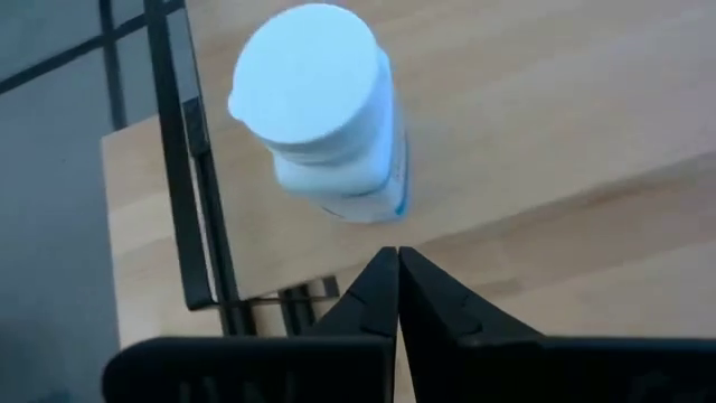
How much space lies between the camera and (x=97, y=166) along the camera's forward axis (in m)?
1.194

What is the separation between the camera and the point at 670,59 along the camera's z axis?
14.6cm

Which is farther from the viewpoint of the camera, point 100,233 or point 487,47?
point 100,233

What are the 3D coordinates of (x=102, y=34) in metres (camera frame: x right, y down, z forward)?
(-0.952, -0.628, 1.317)

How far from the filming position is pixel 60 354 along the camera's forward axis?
42.38 inches

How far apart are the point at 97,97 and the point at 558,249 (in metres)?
1.512

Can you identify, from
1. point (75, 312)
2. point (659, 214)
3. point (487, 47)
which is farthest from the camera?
point (75, 312)

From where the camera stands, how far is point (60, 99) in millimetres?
1291

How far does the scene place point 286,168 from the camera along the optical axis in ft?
0.297

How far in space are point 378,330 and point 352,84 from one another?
0.165ft

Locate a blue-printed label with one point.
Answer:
[398, 177]

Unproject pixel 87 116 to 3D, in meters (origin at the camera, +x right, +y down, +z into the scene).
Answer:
(-0.952, -0.307, 1.248)

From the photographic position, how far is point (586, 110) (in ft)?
0.489

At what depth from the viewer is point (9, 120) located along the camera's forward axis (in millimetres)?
1319

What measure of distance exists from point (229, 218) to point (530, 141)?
13.9 cm

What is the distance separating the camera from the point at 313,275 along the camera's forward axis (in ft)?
0.520

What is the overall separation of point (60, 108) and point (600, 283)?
166.2 centimetres

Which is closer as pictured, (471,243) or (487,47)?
(487,47)
